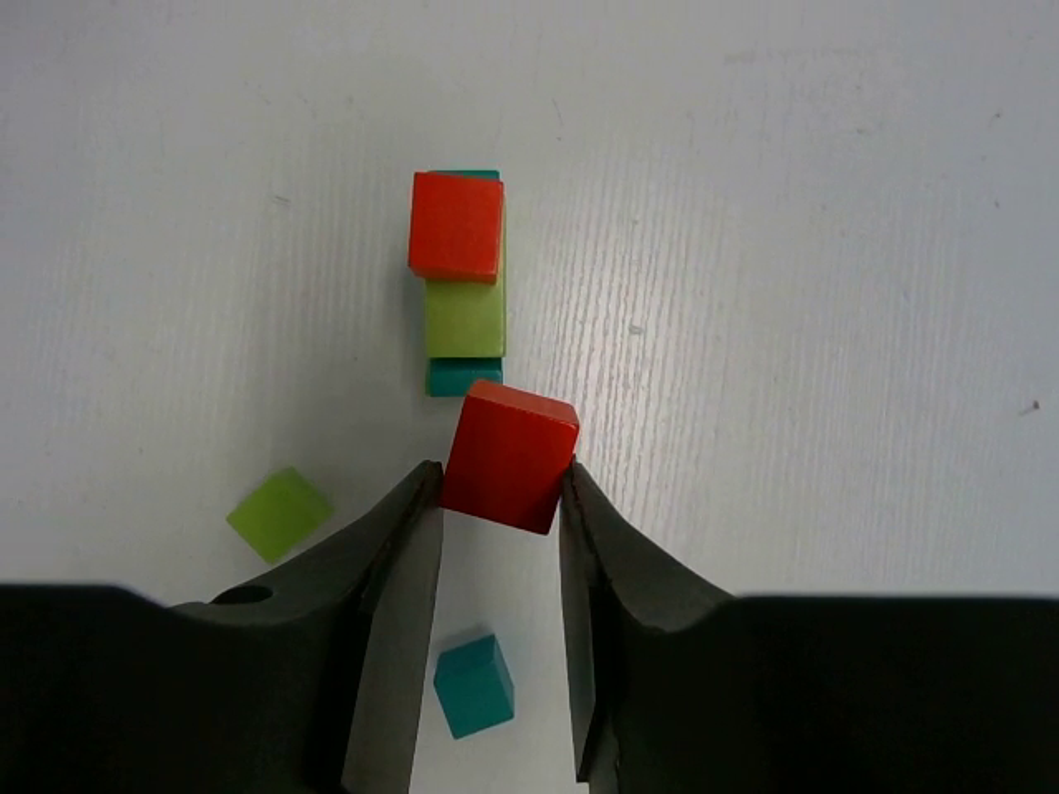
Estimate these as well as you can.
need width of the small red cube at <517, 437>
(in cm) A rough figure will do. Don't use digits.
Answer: two centimetres
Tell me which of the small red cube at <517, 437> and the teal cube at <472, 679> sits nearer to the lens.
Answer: the small red cube
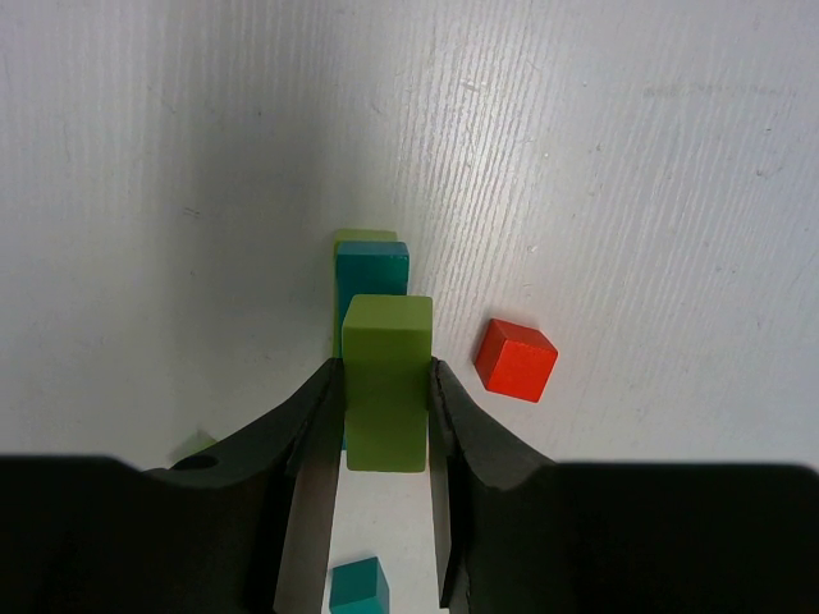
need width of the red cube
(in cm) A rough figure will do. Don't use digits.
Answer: three centimetres
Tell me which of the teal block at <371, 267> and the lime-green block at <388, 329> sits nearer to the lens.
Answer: the lime-green block
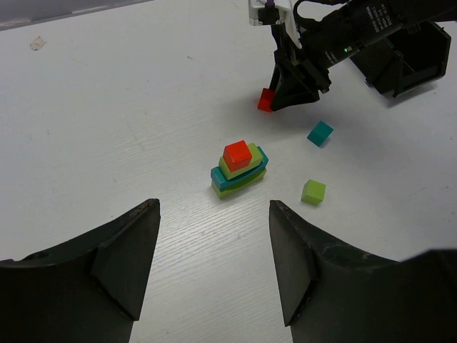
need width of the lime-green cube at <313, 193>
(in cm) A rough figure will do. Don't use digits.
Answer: three centimetres
